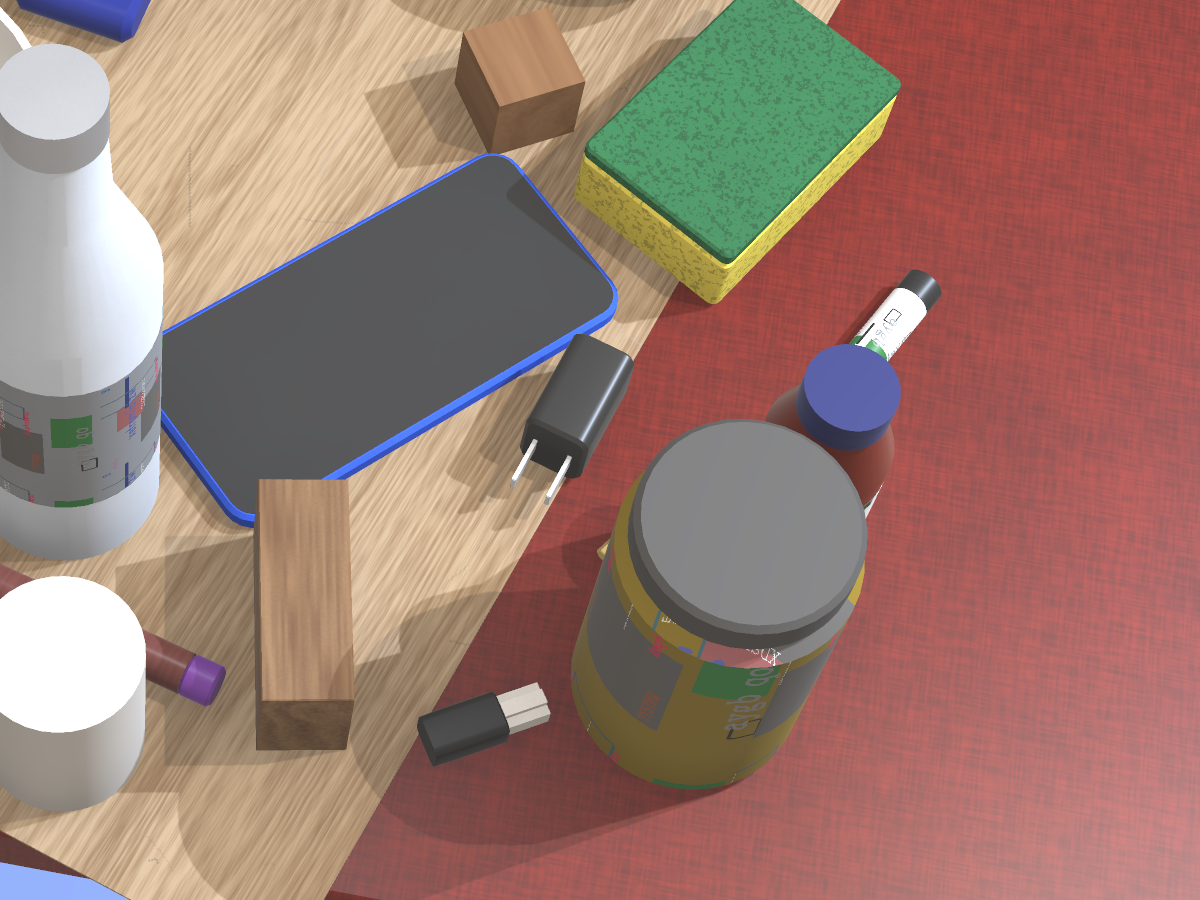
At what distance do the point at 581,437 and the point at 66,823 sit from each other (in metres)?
0.208

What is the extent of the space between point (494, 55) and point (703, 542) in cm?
25.2

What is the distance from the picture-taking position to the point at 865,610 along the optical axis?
3.393ft

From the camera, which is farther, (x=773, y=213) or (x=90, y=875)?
(x=773, y=213)

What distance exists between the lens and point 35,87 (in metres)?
0.811

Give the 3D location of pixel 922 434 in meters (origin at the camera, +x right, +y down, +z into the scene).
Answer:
(0.112, -0.005, 1.068)

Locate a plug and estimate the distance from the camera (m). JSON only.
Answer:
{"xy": [480, 723], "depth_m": 0.983}

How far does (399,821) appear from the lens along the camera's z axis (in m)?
0.978

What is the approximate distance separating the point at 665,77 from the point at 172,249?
0.181m

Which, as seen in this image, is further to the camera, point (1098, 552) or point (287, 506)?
point (1098, 552)

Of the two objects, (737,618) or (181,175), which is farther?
(181,175)

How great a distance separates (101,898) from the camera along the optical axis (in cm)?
173.2

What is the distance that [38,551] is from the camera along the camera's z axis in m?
0.997

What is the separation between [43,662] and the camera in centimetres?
91.3

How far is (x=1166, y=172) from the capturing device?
113.1 cm

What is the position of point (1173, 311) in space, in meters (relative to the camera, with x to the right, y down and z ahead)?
(0.205, -0.050, 1.104)

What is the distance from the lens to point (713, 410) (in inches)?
41.76

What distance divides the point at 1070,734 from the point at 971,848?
5.5 centimetres
